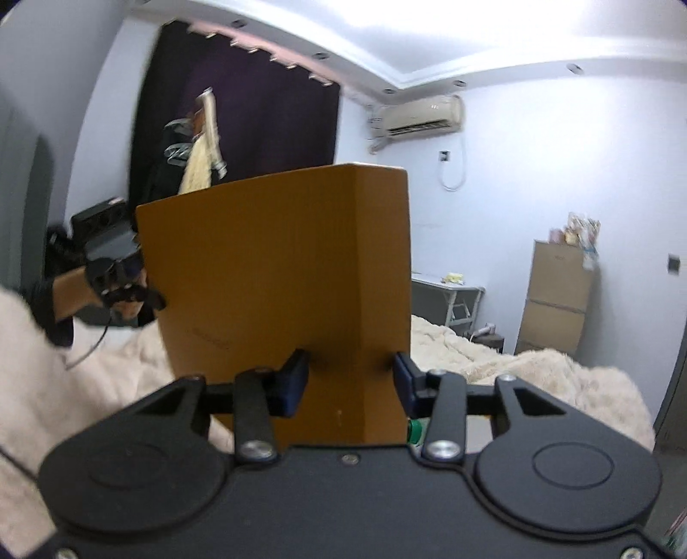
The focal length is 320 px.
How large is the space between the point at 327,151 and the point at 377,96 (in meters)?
0.913

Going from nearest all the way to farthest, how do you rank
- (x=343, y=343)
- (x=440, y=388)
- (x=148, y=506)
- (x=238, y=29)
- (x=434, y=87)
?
(x=148, y=506), (x=440, y=388), (x=343, y=343), (x=238, y=29), (x=434, y=87)

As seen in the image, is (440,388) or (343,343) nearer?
(440,388)

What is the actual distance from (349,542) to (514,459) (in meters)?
0.036

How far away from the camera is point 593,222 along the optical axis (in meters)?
1.605

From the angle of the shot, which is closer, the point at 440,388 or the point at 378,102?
the point at 440,388

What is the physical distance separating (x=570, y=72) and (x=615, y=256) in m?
1.445

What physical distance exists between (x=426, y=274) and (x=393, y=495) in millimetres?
2656

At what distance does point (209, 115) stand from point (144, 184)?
0.610m

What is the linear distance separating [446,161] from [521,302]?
1340 millimetres

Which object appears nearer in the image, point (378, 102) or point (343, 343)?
point (343, 343)

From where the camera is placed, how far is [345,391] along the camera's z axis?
4.73 inches

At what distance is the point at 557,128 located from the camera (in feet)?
5.819

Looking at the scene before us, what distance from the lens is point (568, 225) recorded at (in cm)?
172.1

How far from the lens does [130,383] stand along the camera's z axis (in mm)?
598

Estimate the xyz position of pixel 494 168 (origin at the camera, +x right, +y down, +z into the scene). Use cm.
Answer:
(111.0, -87.9, 218.9)

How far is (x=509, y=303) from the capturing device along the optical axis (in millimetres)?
2058

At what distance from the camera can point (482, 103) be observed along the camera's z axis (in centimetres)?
225.5

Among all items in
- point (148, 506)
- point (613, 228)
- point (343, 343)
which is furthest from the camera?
point (613, 228)

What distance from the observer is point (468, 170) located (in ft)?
7.775

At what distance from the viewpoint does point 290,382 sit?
0.099 meters

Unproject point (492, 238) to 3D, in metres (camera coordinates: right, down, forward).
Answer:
(1.045, -0.322, 2.190)

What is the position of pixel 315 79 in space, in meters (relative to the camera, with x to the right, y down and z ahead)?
(-0.320, -1.804, 2.434)
